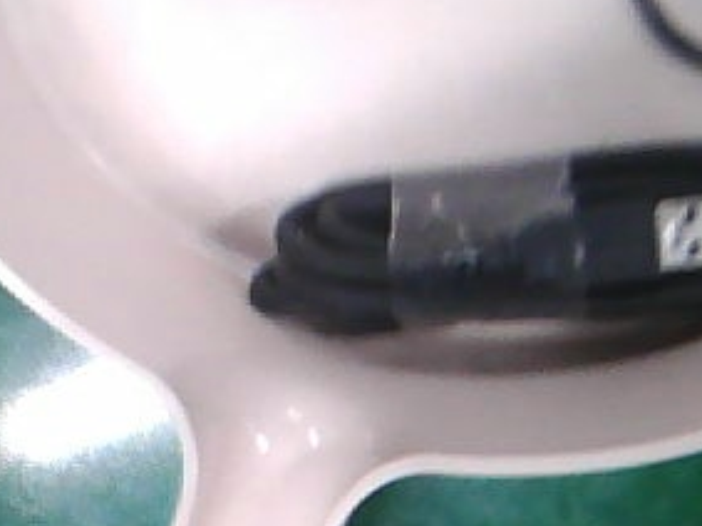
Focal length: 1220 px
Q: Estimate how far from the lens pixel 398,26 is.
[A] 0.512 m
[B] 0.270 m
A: B
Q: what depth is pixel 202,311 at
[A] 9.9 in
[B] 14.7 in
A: A
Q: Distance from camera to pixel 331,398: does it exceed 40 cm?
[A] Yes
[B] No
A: B
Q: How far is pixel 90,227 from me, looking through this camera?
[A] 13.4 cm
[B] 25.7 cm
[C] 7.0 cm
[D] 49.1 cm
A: B
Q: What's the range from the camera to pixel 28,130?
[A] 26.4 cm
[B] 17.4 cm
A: A
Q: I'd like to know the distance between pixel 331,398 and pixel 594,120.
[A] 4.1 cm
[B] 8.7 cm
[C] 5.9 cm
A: B
